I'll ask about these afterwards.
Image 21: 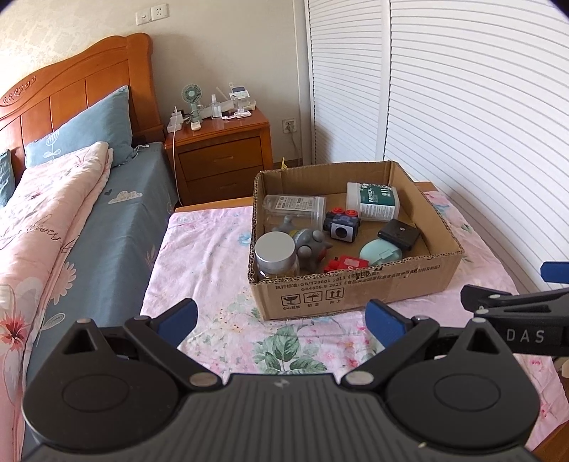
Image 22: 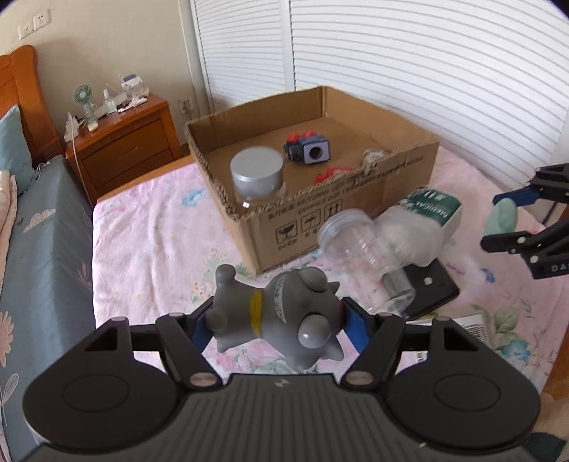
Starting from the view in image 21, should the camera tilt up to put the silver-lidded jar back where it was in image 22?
No.
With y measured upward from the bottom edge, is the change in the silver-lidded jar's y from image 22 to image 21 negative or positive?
Negative.
